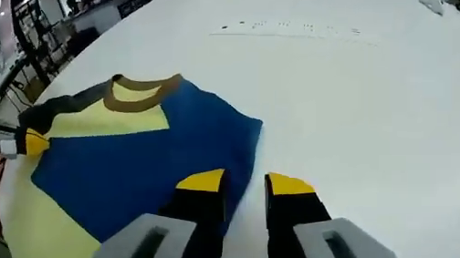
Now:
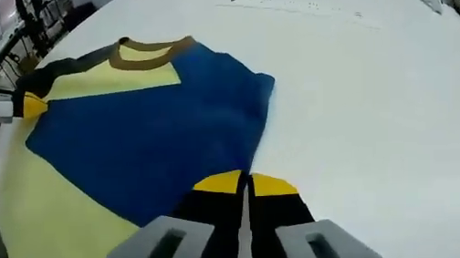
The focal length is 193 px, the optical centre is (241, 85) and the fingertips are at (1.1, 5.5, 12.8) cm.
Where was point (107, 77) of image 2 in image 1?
[101, 118]
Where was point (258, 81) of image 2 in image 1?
[246, 125]
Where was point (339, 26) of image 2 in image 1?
[335, 49]
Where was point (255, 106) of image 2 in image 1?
[242, 153]
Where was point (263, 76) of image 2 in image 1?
[250, 119]
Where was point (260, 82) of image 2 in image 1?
[248, 127]
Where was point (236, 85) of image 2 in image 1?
[224, 129]
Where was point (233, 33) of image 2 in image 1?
[223, 65]
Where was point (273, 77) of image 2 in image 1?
[261, 120]
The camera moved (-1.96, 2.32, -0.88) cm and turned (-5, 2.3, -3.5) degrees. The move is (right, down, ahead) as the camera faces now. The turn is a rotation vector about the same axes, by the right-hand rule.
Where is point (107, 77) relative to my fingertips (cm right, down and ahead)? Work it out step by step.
In image 1: (101, 118)
Lens distortion: too large to triangulate
Estimated depth ≈ 19.7 cm
Right of the camera ≈ -16.7 cm
Down from the camera ≈ -0.9 cm
From the fingertips = (right, down, depth) - fingertips = (-16.7, -0.9, 19.7) - (1.1, 5.5, 12.8) = (-17.8, -6.4, 6.9) cm
Between the fingers? no
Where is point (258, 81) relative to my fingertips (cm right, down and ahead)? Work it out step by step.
In image 1: (246, 125)
Lens distortion: small
With the camera's turn undone = (246, 125) rotated by (5, -2.3, 3.5) degrees = (236, 108)
Shift in y = 108 - 81 = 27 px
Pixels from centre = 108 - 85 = 23 px
Depth = (focal length × move down - pixels from centre × move ahead) / shift = (193 × 2.32 - 23 × (-0.88)) / 27 = (447.76 - (-20.24)) / 27 = 468 / 27 = 17.3 cm
Right of the camera = (x - centre x) × depth / focal length = (258 - 241) × 17.3 / 193 = 1.5 cm
Down from the camera = (y - centre y) × depth / focal length = (81 - 85) × 17.3 / 193 = -0.4 cm
From the fingertips = (right, down, depth) - fingertips = (1.5, -0.4, 17.3) - (1.1, 5.5, 12.8) = (0.4, -5.9, 4.5) cm
Between the fingers? no
